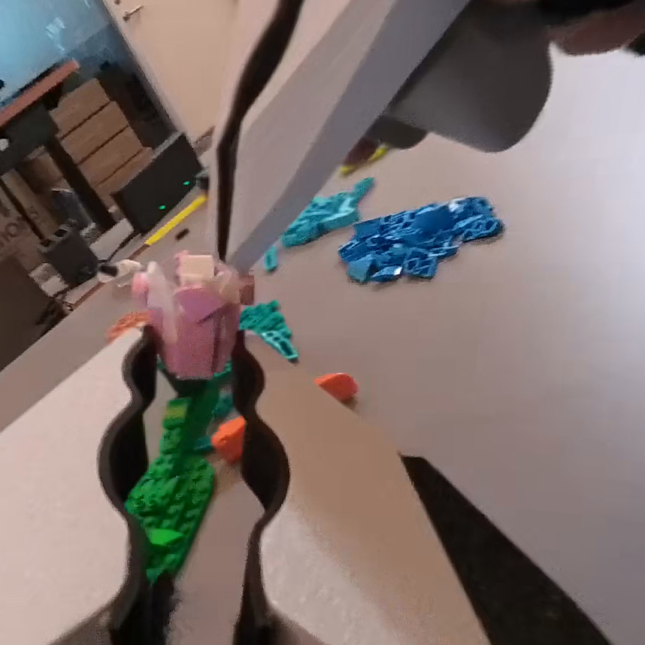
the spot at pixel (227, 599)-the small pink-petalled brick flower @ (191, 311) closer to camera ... small pink-petalled brick flower @ (191, 311)
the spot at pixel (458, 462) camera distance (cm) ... 23.8
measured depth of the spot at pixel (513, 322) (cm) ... 29.2
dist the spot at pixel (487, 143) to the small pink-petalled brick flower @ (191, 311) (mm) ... 74
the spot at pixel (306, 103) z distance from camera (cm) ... 11.7
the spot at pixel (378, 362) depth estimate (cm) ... 30.7
